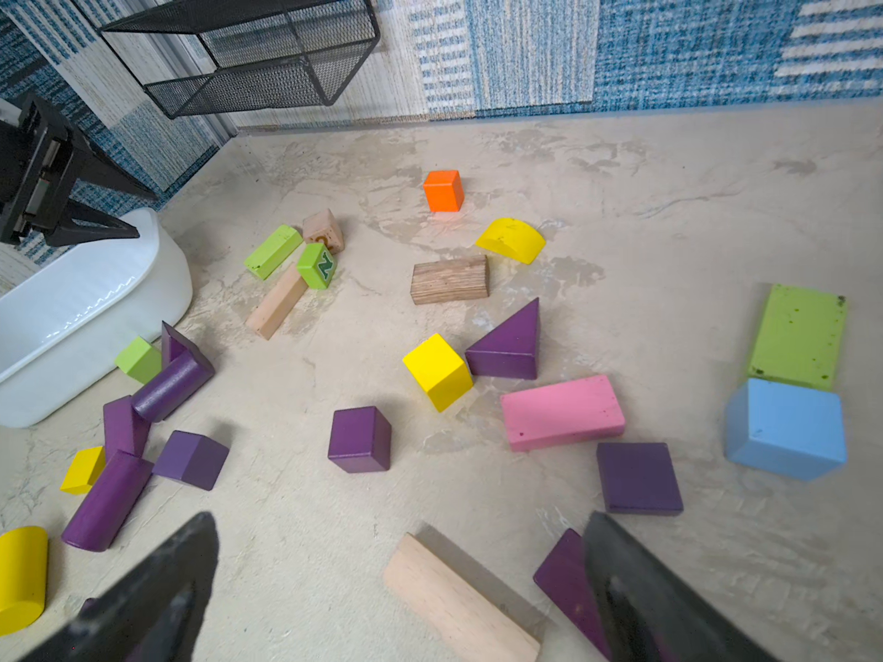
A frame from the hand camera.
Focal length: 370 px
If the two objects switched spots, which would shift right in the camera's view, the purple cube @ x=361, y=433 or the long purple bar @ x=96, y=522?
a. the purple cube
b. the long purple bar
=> b. the long purple bar
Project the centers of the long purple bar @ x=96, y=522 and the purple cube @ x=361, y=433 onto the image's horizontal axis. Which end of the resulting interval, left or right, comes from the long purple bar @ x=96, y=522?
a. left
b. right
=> a. left
